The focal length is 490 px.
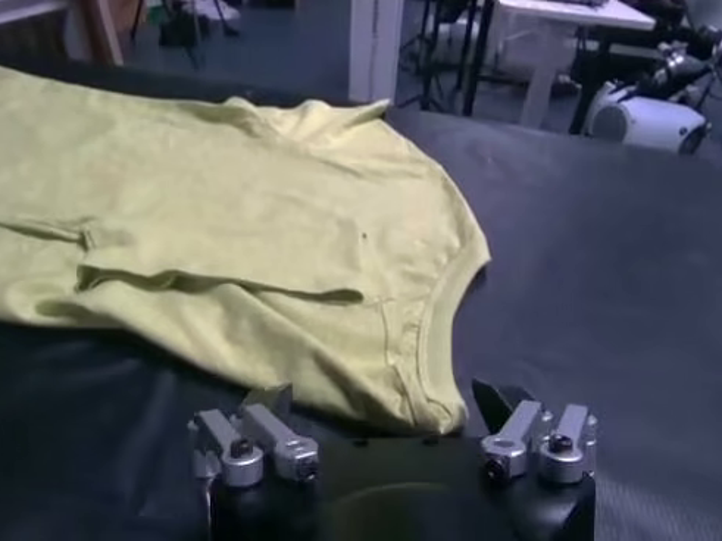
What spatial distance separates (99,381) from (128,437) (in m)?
0.04

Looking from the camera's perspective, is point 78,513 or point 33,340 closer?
point 78,513

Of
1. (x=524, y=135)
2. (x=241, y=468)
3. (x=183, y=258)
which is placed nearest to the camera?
(x=241, y=468)

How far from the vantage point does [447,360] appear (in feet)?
0.85

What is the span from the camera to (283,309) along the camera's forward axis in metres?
0.28

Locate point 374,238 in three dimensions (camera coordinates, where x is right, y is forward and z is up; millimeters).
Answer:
(9, 346, 22)

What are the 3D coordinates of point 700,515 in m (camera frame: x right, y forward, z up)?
(0.149, 0.208, -0.107)

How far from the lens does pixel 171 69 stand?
9.734 feet

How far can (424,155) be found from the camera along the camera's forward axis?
459 mm

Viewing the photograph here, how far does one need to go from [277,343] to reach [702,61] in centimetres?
148.6

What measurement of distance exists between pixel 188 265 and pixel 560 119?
9.610 ft

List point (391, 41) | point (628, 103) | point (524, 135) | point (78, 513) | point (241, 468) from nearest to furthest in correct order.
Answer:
point (241, 468) → point (78, 513) → point (524, 135) → point (391, 41) → point (628, 103)

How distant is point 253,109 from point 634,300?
1.227 feet

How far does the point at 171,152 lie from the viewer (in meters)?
0.43

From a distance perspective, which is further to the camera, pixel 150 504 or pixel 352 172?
pixel 352 172

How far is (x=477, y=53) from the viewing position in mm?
2055

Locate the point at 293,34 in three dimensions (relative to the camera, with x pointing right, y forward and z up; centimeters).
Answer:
(-53.3, 384.2, 186.1)

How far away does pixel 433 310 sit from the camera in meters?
0.29

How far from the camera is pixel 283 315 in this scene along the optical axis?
27.7 cm

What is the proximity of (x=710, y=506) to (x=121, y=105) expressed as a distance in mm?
570

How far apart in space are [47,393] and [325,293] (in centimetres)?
15.1

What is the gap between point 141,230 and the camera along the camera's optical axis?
328 mm

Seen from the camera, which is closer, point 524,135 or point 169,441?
point 169,441
